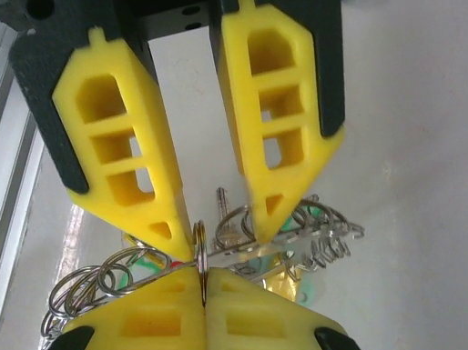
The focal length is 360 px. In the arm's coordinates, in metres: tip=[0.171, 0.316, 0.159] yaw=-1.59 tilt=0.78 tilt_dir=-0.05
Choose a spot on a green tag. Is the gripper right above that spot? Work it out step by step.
Green tag: at (137, 262)
Going straight down, the gripper lands at: (196, 281)
Gap right in the image ≈ -0.039 m
Gap up in the image ≈ 0.011 m
Image right, in the arm's axes = (cos(yaw), sin(yaw)) = (cos(-1.59), sin(-1.59)) = (-0.019, -1.000)
Image up, in the arm's axes = (-sin(yaw), cos(yaw)) = (1.000, -0.019)
Move = gap right × image right + gap up × image up = -0.039 × (-0.019, -1.000) + 0.011 × (1.000, -0.019) = (0.012, 0.039) m
Target = tip + move = (0.171, 0.316) + (0.012, 0.039) = (0.183, 0.355) m
Length of the move = √(0.012² + 0.039²) = 0.041 m
Lined up (within 0.02 m)? 0.041 ≥ 0.02, so no
